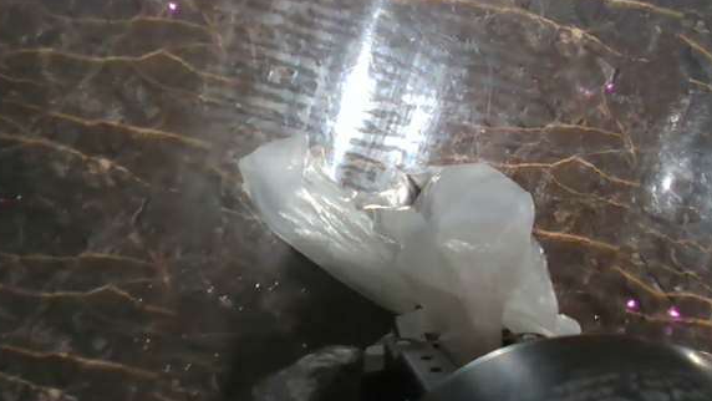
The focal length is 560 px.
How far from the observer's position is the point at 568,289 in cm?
35.3

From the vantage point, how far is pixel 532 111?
1.135 ft

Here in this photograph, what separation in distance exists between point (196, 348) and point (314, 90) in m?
0.17

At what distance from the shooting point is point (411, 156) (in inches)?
13.63

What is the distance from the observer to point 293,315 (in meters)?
0.35

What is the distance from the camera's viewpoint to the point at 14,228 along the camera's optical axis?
1.122 feet

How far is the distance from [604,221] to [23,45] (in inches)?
14.46

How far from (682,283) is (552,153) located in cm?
11.6

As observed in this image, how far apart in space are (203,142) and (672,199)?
290mm

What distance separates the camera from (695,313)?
1.170 feet

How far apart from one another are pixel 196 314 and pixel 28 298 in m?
0.10

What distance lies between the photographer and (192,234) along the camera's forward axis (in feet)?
1.13

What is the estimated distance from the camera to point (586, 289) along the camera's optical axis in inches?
13.92

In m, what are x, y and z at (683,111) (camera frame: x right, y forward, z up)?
(0.200, 0.348, 0.054)

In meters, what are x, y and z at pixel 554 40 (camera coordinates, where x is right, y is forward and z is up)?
(0.120, 0.343, 0.097)

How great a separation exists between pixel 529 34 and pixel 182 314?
27.2 cm

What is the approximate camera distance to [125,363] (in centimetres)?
34.9

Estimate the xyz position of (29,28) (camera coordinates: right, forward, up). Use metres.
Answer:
(-0.194, 0.334, 0.103)
